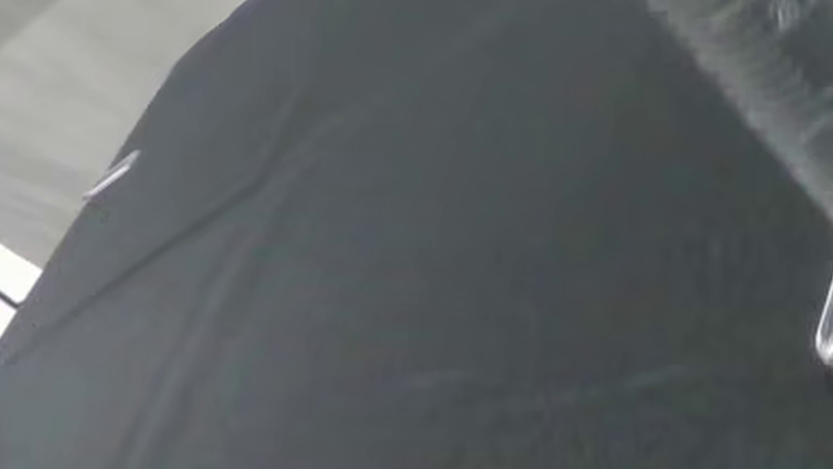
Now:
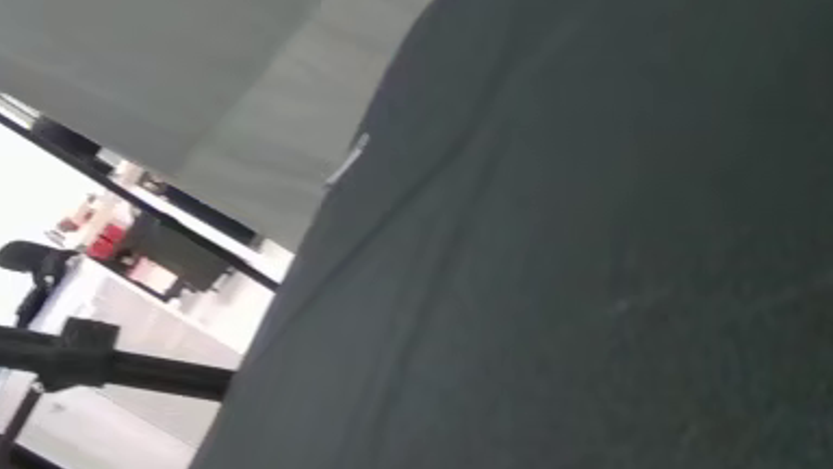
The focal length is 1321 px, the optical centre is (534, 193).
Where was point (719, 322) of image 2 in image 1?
[525, 408]
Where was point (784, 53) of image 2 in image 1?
[594, 177]
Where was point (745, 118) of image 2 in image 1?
[555, 228]
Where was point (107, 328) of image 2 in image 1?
out of view
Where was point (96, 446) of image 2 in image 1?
out of view
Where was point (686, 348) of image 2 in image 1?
[493, 427]
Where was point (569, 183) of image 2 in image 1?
[375, 253]
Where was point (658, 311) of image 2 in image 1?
[466, 389]
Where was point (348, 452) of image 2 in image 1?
out of view
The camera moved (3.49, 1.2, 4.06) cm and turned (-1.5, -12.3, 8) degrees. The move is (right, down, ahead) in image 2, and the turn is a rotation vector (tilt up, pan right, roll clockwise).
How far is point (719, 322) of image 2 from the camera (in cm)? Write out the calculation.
In image 1: (525, 408)
Lens distortion: small
Without the rotation = (525, 408) rotated by (1.5, 12.3, -8) degrees = (840, 356)
Shift in x = 840 - 719 = 121 px
Pixels from centre = 840 - 534 = 306 px
Depth = (focal length × move right - pixels from centre × move ahead) / shift = (1321 × 3.49 - 306 × 4.06) / 121 = (4610.29 - 1242.36) / 121 = 3367.93 / 121 = 27.8 cm
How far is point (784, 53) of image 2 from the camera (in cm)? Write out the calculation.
In image 1: (594, 177)
Lens distortion: small
Without the rotation = (594, 177) rotated by (1.5, 12.3, -8) degrees = (879, 112)
Shift in x = 879 - 784 = 95 px
Pixels from centre = 879 - 534 = 345 px
Depth = (focal length × move right - pixels from centre × move ahead) / shift = (1321 × 3.49 - 345 × 4.06) / 95 = (4610.29 - 1400.7) / 95 = 3209.59 / 95 = 33.8 cm
